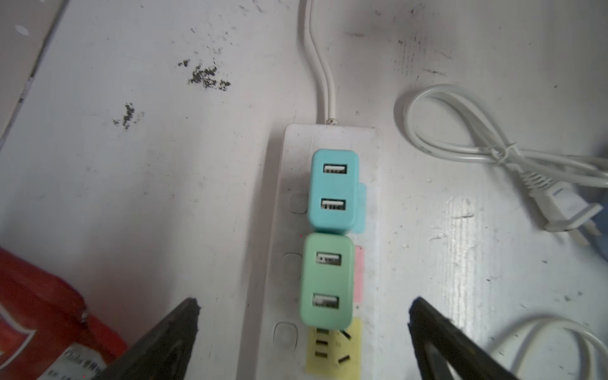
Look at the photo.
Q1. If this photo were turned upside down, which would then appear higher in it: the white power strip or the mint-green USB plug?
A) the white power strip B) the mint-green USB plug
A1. A)

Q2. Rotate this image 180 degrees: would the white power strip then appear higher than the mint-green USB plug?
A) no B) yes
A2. B)

